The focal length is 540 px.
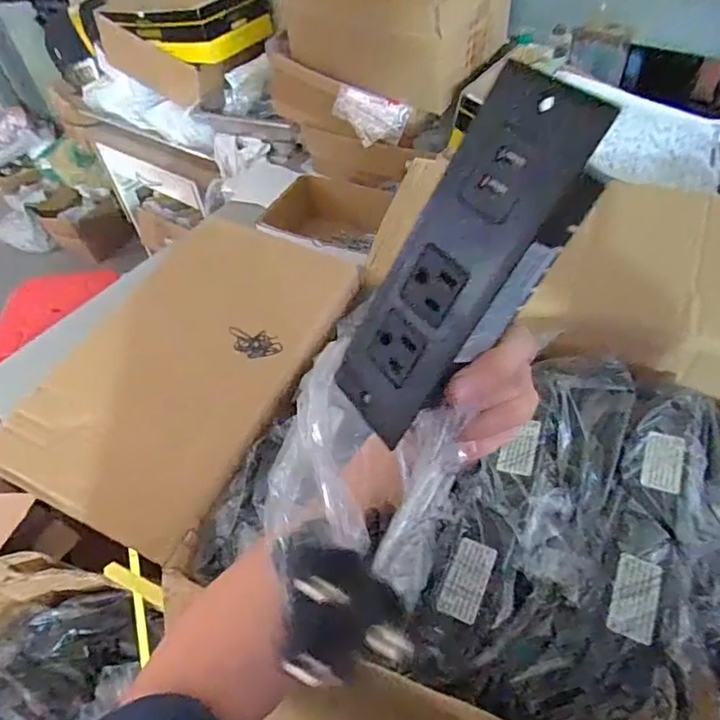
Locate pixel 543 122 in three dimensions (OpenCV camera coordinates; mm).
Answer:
(68, -88, 199)

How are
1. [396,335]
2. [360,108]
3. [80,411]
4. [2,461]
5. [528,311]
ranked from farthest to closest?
[360,108] > [528,311] > [80,411] > [2,461] > [396,335]

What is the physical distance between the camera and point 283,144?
1.250 m

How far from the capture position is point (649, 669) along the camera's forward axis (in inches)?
14.63

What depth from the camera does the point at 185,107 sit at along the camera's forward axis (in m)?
1.291

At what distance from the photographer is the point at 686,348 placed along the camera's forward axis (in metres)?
0.527

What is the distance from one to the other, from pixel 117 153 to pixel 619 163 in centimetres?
131.8

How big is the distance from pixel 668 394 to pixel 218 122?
1136mm

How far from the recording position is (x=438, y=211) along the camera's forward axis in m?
0.230

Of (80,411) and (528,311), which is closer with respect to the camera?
(80,411)

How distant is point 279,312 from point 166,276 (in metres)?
0.122

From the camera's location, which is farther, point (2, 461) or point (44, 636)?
point (44, 636)

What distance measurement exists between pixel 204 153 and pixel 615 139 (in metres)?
0.900

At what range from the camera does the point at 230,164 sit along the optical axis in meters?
1.251

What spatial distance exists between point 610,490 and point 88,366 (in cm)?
47.1

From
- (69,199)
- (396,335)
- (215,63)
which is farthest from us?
(69,199)

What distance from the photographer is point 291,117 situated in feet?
3.524

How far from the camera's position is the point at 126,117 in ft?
4.520

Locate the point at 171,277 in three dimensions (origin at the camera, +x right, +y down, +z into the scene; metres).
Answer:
(-0.191, -0.083, 0.548)

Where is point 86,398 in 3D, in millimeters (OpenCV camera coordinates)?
(-242, 34, 478)

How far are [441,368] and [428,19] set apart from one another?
2.494 ft

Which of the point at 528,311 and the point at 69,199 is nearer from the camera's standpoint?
the point at 528,311

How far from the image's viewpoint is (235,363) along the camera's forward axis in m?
0.513
